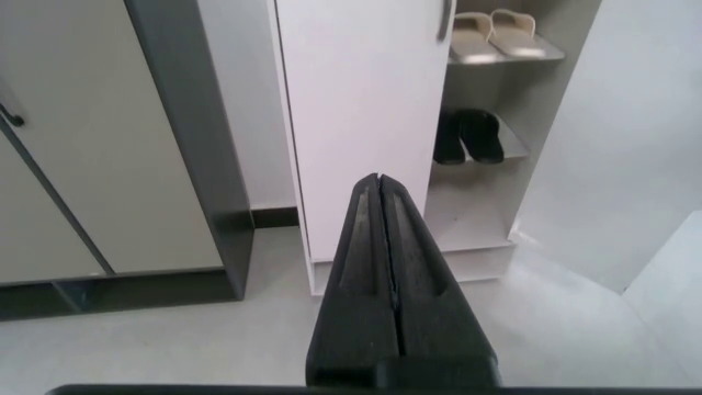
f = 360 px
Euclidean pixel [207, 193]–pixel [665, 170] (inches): 31.7
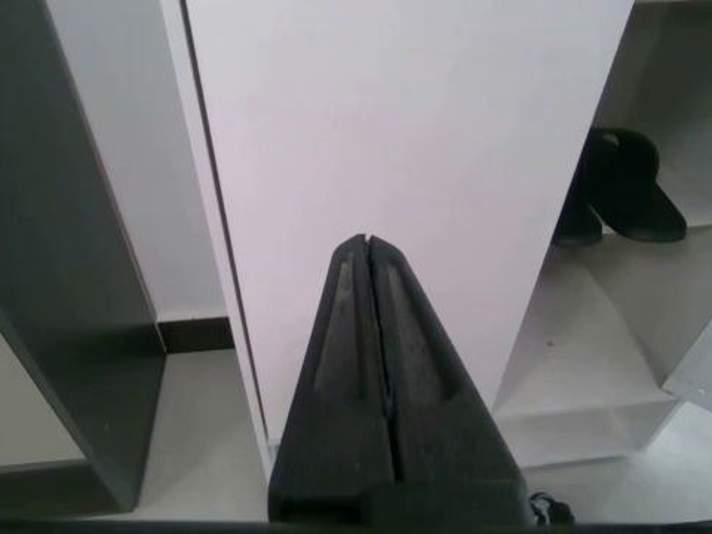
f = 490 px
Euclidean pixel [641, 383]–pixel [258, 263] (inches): 20.6
